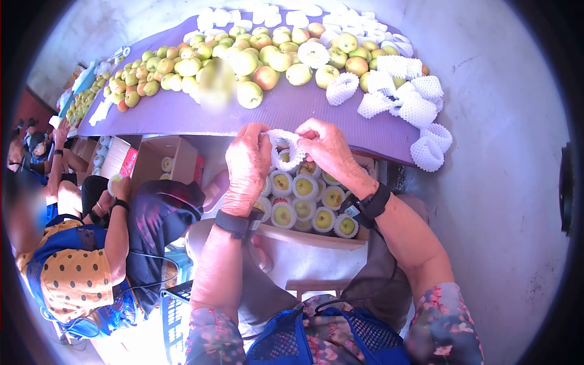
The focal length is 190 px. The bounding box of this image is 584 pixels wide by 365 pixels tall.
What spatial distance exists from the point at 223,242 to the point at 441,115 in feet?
2.02

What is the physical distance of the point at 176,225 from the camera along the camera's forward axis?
1.634 ft

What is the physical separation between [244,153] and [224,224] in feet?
0.36

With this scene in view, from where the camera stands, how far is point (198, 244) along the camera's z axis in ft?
1.00

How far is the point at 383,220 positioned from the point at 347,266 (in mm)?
529

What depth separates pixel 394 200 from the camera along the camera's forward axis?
0.844ft

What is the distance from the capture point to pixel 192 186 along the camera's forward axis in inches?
23.92

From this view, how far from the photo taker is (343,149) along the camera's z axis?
276 mm

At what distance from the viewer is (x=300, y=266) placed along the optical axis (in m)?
0.72

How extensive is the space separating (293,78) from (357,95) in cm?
16.9

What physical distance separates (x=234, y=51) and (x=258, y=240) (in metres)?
0.68

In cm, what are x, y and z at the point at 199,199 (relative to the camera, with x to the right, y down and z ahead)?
(-32.9, 3.7, 61.9)

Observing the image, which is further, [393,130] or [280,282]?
[280,282]

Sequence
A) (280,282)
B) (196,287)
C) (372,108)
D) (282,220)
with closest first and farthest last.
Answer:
(196,287) < (372,108) < (282,220) < (280,282)

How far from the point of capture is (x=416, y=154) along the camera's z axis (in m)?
0.34

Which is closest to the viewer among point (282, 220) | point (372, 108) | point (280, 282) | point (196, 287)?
point (196, 287)

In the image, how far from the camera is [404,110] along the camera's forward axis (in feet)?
1.05

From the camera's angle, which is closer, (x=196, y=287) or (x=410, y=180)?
(x=196, y=287)

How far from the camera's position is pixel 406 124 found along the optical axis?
0.39m

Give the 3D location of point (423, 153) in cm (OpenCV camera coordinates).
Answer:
(28.5, -7.5, 32.0)

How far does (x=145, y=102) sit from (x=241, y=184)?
61.2 centimetres

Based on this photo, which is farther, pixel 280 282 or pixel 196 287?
pixel 280 282

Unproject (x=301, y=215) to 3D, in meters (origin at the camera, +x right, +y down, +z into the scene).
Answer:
(0.038, 0.087, 0.607)
